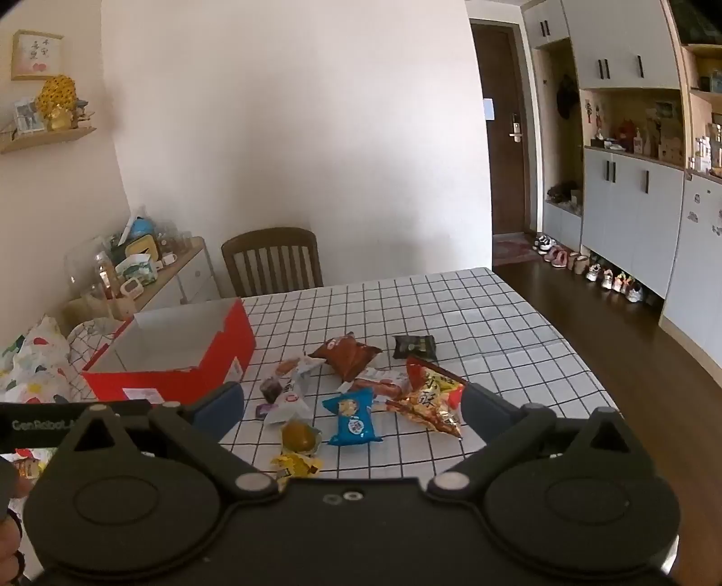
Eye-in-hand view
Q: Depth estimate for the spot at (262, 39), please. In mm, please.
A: 968 millimeters
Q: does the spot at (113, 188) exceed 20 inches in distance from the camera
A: yes
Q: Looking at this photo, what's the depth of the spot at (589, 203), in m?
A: 1.965 meters
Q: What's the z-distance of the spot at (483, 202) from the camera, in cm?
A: 132.0 centimeters
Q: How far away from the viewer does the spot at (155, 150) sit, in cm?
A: 114.4 centimeters
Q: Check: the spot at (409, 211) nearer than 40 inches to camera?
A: no
